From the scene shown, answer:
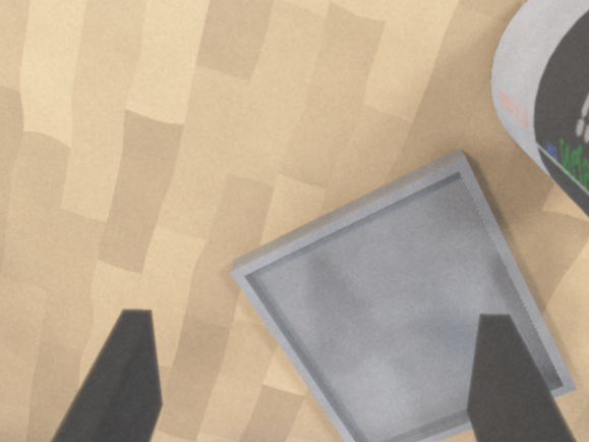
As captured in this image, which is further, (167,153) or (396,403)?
(396,403)

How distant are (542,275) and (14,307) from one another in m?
0.223

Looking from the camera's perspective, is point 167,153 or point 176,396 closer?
point 167,153

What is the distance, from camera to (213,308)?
10.24 inches

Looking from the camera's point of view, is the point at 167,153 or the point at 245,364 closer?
the point at 167,153

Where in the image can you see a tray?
(396, 307)

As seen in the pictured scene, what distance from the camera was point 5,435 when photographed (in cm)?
29.6

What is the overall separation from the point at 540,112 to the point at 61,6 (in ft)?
0.535

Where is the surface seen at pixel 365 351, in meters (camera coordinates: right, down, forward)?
(0.031, 0.056, 0.261)

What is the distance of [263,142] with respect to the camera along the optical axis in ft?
0.753

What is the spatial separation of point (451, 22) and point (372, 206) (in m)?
0.069

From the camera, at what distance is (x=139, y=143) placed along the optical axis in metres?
0.233

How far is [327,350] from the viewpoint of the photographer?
0.858ft

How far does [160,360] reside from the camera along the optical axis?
0.273m

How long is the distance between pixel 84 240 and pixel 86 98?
59 millimetres

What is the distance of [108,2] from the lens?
0.213 m

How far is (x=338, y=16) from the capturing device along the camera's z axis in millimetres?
210

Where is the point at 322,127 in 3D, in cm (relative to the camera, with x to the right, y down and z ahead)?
(1.1, -3.4, 22.6)
